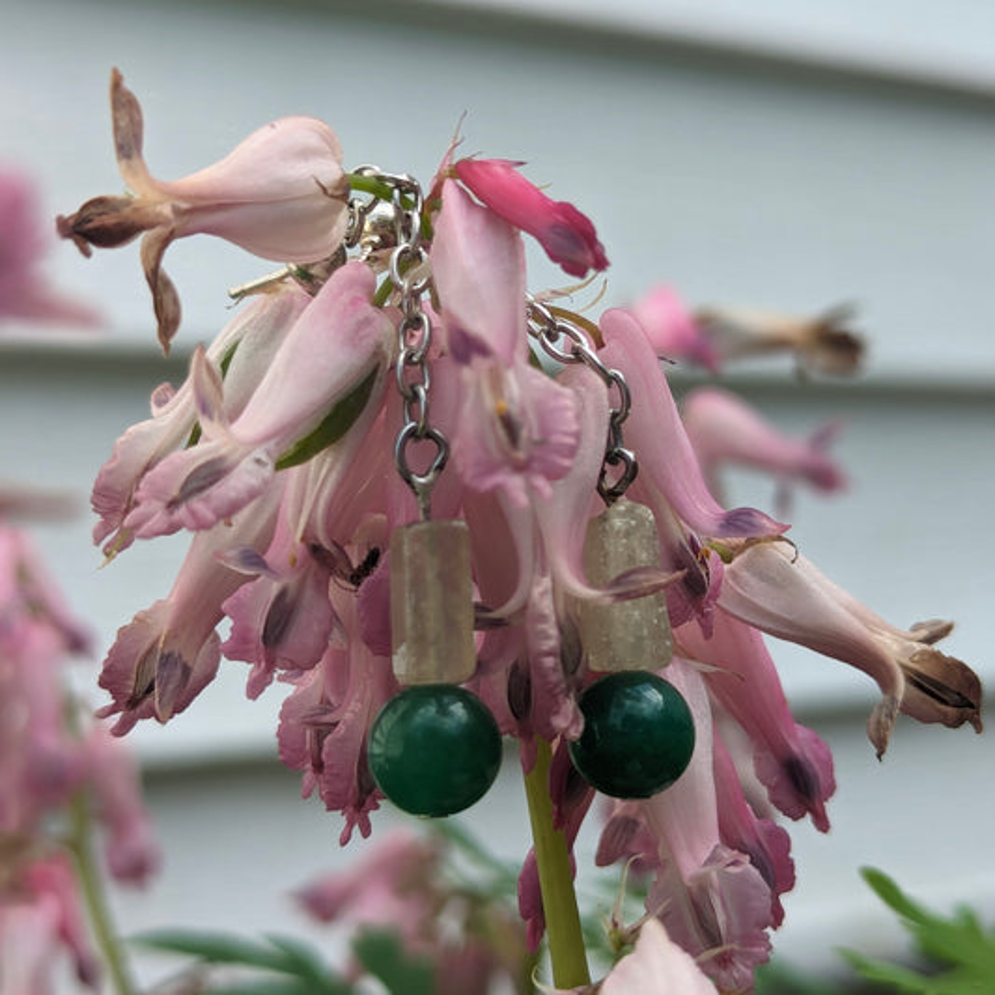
Please compute the straight-line distance between the silver chain at (411, 320) and the green bead at (434, 749). Give it in centimeters.
3.4

Can you estimate how long the silver chain at (411, 320) is (centimeters)?
2.8

Estimate the actual length of the pair of dangle earrings. Give it in centimeters.
4.7

Which would measure longer end to end, the dangle earring at (428, 585) or the pale rectangular stone bead at (624, 618)?
dangle earring

